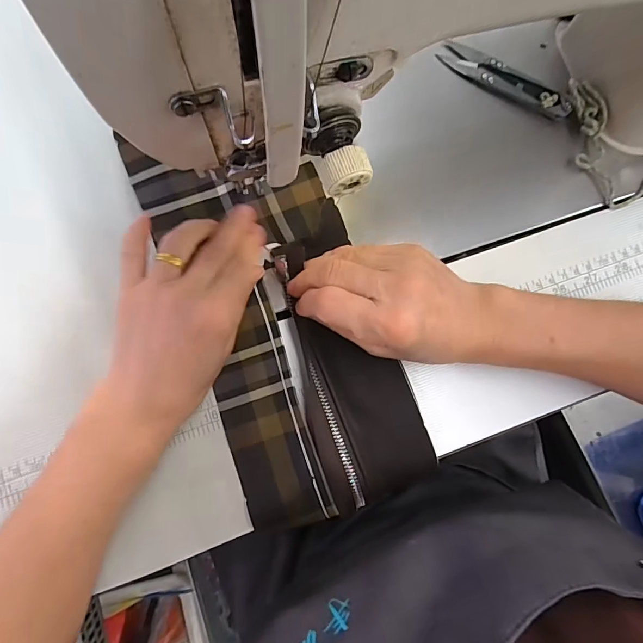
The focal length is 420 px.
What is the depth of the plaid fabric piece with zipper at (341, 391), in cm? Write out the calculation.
Edges: (191, 172), (313, 521)
Actual size ~ 24.0 cm
Size in the image = sqrt((313 - 191)**2 + (521 - 172)**2) = 370 px
Distance = focal length * actual size / size in the image = 420 * 24.0 / 370 = 27.2 cm
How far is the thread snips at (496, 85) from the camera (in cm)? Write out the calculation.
Edges: (442, 46), (572, 111)
Actual size ~ 10.6 cm
Size in the image = sqrt((572 - 442)**2 + (111 - 46)**2) = 145 px
Distance = focal length * actual size / size in the image = 420 * 10.6 / 145 = 30.7 cm
